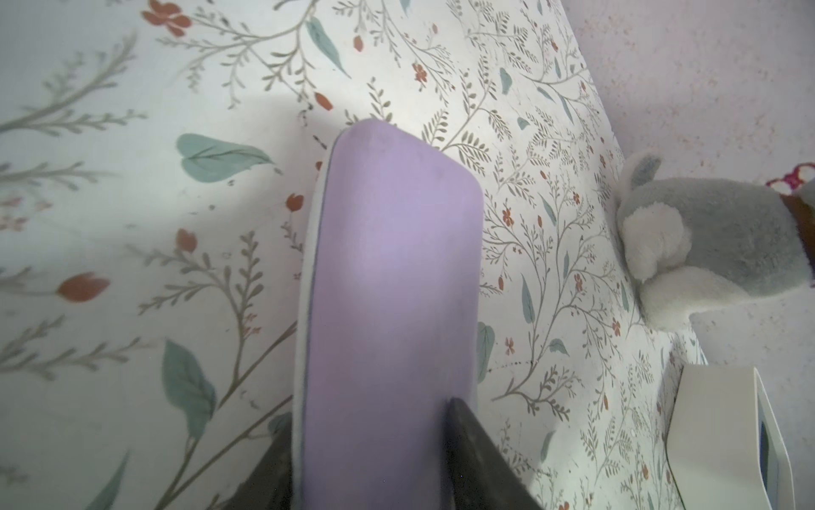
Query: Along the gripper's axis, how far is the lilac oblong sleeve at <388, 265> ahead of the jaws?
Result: 1.5 centimeters
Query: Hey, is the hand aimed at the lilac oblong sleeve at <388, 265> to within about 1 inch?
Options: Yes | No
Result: No
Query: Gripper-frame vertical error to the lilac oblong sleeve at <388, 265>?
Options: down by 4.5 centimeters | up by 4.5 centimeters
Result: up by 4.5 centimeters
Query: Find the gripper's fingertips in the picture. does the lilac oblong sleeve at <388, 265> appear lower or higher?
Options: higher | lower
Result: higher
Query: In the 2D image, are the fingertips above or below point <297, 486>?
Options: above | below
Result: above
